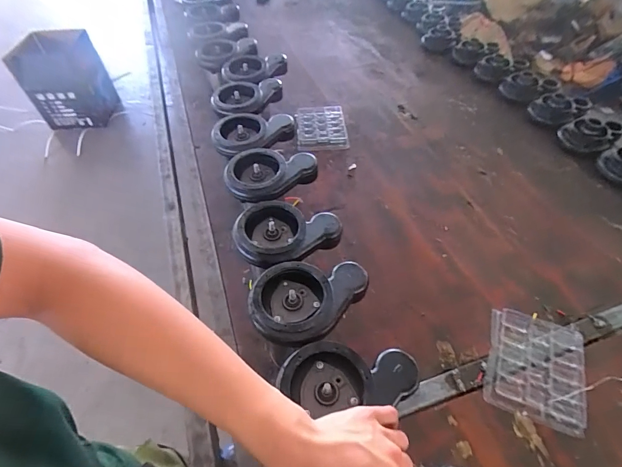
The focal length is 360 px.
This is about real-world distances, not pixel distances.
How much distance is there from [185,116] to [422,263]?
79.9 centimetres

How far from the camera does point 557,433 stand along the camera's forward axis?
0.542 metres

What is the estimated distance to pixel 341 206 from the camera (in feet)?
2.757

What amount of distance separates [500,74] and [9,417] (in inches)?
55.77

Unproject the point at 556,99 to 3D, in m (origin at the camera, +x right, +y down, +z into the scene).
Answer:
(0.723, -0.395, 1.045)

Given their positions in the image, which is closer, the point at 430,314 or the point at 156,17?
the point at 430,314

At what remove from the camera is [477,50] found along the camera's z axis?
1.269 m

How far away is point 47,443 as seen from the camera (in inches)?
11.54

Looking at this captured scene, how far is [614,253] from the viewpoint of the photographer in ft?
2.476

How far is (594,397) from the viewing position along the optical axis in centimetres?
57.2

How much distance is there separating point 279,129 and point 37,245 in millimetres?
536

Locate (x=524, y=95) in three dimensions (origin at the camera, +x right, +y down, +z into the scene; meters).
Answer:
(0.682, -0.440, 1.134)

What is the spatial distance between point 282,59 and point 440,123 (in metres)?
0.497

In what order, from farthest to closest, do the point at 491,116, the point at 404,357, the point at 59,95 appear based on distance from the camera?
the point at 59,95 > the point at 491,116 > the point at 404,357

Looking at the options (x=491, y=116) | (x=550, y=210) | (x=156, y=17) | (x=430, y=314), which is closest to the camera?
(x=430, y=314)

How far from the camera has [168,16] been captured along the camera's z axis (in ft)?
4.877

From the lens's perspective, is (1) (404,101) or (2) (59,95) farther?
(2) (59,95)

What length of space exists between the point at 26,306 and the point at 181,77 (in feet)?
3.510

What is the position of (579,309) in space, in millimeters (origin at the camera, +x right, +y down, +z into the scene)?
(509, 143, 673)

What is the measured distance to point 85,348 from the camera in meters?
0.281

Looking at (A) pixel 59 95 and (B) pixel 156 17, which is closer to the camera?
(B) pixel 156 17

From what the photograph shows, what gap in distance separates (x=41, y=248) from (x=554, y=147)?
48.92 inches

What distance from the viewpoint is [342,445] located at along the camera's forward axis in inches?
11.98
